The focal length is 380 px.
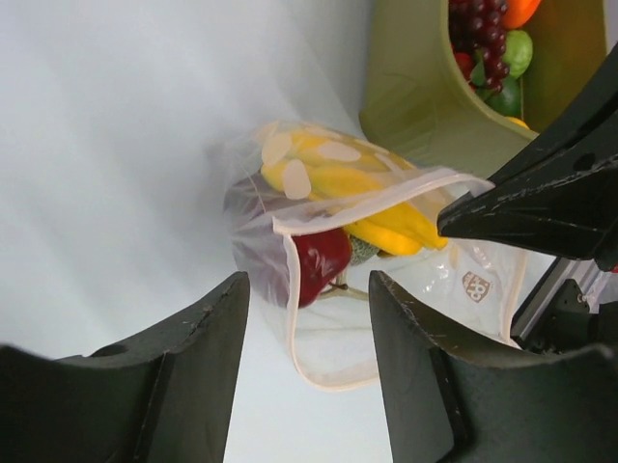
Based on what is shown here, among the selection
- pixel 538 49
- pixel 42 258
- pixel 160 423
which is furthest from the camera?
pixel 538 49

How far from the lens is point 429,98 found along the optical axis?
0.371m

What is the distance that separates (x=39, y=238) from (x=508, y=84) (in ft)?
1.863

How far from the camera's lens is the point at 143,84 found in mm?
369

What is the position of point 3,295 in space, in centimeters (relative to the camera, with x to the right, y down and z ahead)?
(-24.2, 4.8, 29.3)

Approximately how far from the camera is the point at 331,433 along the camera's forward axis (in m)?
0.407

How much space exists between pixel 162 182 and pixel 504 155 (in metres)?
0.375

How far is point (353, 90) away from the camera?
49.1 centimetres

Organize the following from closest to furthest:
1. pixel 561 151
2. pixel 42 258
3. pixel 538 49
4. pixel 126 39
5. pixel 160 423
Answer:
pixel 160 423 → pixel 561 151 → pixel 42 258 → pixel 126 39 → pixel 538 49

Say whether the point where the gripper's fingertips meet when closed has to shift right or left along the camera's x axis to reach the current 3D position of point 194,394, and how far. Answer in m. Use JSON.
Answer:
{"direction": "left", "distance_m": 0.024}

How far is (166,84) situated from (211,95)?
4.6cm

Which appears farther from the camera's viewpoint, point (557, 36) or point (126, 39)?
point (557, 36)

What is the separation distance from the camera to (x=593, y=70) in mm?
477

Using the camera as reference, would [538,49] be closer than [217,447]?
No

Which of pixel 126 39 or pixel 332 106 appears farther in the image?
pixel 332 106

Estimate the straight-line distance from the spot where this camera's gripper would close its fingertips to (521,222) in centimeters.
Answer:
12.6

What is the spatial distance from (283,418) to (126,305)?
0.192 meters

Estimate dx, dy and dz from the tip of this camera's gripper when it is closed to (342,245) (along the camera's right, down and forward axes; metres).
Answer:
(0.022, -0.010, 0.104)

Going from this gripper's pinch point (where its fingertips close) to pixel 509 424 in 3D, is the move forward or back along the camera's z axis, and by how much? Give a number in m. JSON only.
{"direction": "back", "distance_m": 0.097}

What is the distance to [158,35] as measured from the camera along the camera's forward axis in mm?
384

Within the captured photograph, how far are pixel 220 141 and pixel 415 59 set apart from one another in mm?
215

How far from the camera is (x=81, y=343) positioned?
31.3 centimetres

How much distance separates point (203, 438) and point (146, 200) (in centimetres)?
30.4

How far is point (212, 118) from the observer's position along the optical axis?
15.58 inches

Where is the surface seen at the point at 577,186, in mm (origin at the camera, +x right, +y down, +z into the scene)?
(128, -23, 180)

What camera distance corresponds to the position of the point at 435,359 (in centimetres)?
7.4

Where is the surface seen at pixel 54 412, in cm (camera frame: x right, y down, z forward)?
(-3.0, 2.1, 4.4)
